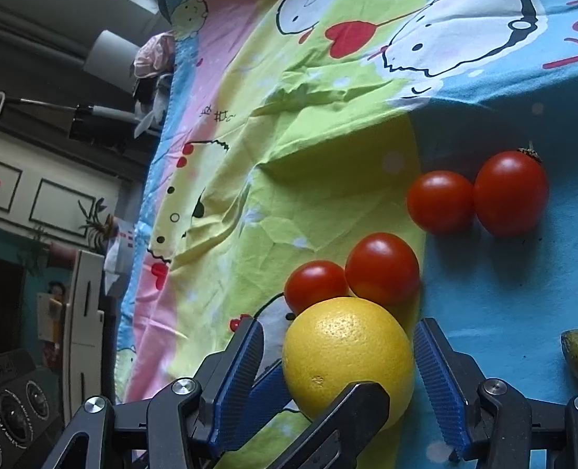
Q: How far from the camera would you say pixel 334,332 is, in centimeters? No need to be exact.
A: 11 cm
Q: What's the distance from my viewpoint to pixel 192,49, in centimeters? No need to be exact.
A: 45 cm
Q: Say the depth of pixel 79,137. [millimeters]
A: 1075 mm
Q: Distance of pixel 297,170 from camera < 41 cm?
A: yes
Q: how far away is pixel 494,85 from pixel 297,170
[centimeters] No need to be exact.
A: 11 cm
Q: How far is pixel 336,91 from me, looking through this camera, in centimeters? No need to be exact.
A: 19 cm
